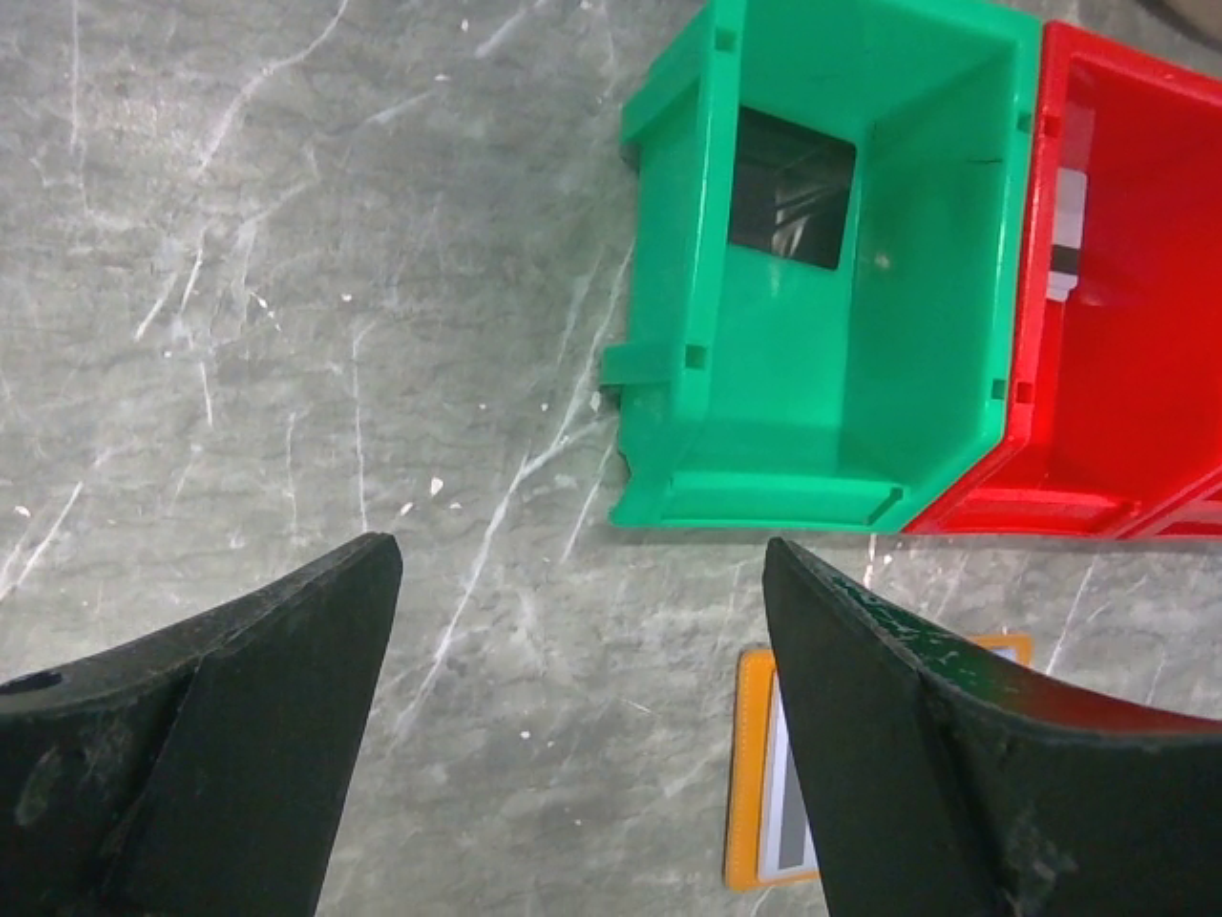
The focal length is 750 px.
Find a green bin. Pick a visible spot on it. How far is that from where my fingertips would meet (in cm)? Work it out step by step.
Where the fingertips would meet: at (615, 558), depth ≈ 14.9 cm
Green bin: at (808, 373), depth ≈ 31.3 cm
Ahead = object depth - fingertip depth = 31.3 - 14.9 = 16.4 cm
Right of the fingertips ≈ 8.2 cm
Down from the fingertips ≈ -5.6 cm
Distance = sqrt(ahead^2 + right^2 + down^2) = sqrt(16.4^2 + 8.2^2 + (-5.6)^2) = 19.2 cm
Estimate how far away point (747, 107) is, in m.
0.291
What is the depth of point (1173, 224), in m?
0.318
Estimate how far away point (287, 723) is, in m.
0.098
